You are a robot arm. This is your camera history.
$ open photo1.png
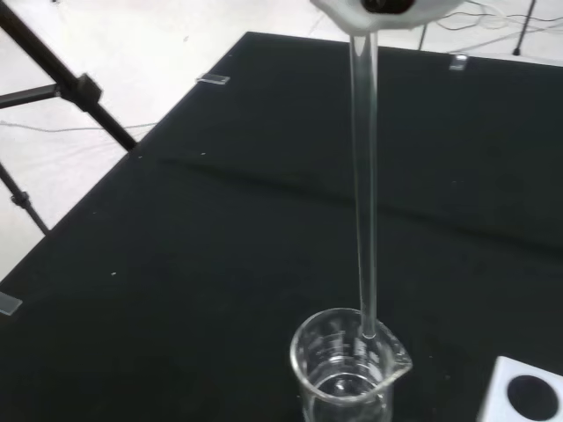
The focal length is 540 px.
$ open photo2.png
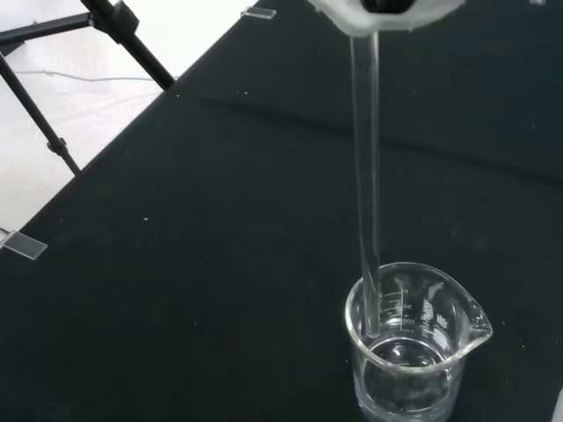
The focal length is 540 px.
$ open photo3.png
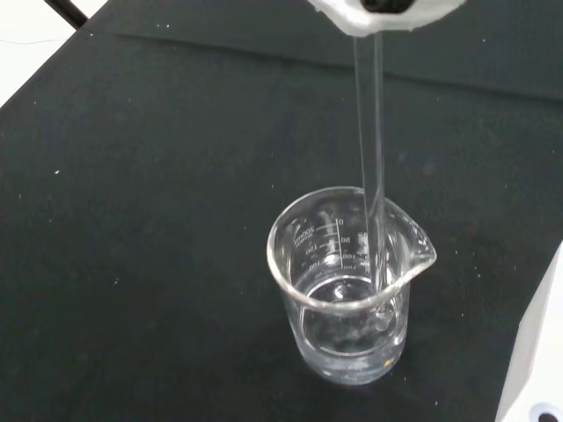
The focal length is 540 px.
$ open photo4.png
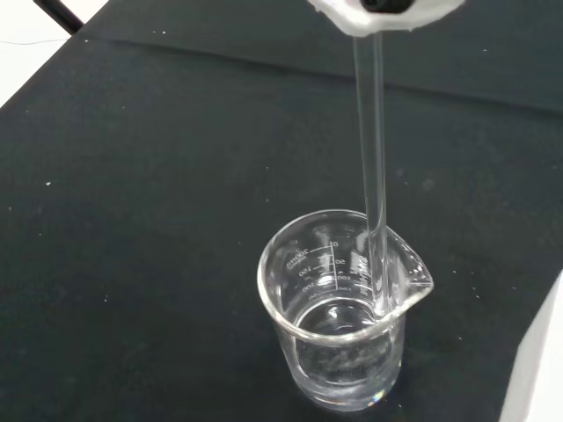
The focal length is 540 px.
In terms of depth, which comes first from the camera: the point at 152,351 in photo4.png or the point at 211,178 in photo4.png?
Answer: the point at 152,351 in photo4.png
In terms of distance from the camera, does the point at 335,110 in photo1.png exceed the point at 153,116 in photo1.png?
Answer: no
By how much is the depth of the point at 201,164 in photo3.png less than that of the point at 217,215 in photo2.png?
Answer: 6.5 cm
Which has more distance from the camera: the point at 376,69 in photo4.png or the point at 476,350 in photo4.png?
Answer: the point at 376,69 in photo4.png
